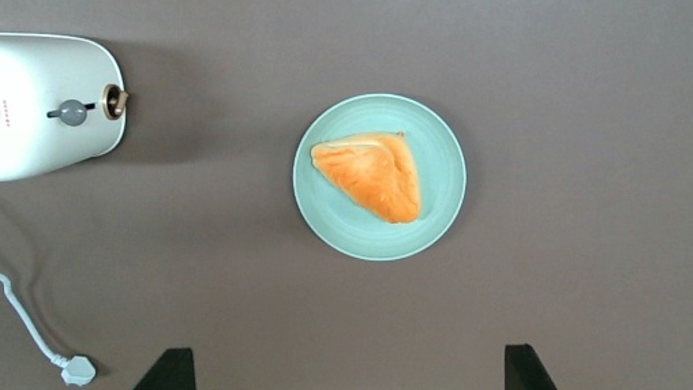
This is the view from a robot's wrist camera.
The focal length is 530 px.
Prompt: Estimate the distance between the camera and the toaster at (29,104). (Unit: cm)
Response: 45.6

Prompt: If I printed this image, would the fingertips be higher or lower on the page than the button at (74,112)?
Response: lower

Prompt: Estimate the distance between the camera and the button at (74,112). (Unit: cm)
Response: 48.1

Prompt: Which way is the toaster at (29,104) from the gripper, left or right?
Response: left

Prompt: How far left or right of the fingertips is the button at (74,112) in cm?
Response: 28.1 left

